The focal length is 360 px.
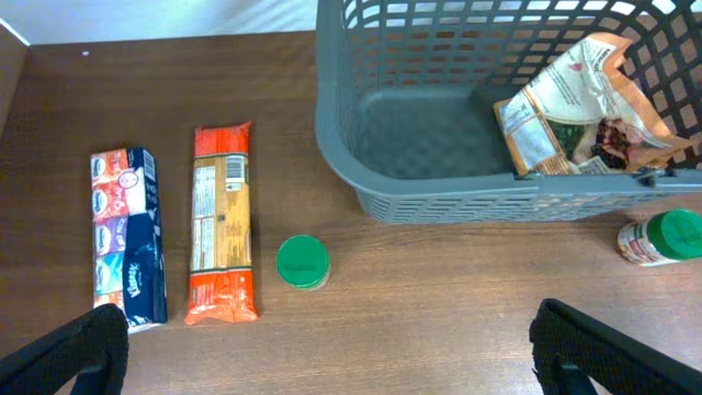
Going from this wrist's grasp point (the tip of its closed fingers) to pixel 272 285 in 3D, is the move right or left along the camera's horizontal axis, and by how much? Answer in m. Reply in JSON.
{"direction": "left", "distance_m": 0.115}

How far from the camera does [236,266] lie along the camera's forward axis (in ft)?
1.648

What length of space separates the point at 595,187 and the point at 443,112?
0.332 metres

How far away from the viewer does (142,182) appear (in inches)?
20.41

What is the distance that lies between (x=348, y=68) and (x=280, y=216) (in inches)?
9.73

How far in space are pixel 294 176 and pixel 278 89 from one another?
0.559 feet

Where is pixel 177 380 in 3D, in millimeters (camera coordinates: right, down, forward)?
(-238, 248, 481)

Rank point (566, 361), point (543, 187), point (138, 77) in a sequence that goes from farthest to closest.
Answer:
point (138, 77), point (543, 187), point (566, 361)

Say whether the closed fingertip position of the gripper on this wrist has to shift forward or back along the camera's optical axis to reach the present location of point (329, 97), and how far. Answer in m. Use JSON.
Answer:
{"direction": "forward", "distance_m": 0.199}

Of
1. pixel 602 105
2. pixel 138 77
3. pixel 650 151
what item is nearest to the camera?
pixel 650 151

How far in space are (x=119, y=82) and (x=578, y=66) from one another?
733 mm

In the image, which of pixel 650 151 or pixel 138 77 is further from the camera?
pixel 138 77

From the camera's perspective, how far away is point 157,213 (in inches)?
21.39

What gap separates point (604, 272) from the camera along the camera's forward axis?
52.7 cm

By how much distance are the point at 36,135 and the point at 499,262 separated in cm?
78.9

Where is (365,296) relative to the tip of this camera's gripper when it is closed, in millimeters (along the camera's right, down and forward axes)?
(21, 109, 421)

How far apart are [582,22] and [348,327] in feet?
1.709

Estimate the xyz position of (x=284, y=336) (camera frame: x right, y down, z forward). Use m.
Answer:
(-0.094, 0.194, 0.500)

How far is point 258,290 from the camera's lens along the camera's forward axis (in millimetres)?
519

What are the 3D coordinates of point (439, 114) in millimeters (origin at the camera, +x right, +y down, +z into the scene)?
(143, -137, 580)

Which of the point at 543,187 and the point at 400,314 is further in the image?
the point at 400,314

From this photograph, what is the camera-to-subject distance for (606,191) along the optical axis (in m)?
0.278

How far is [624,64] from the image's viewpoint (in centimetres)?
47.2

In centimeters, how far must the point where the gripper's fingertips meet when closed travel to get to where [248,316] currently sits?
44.2

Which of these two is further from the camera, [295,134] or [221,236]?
[295,134]

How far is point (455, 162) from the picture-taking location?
55.1 cm

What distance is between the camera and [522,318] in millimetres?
506
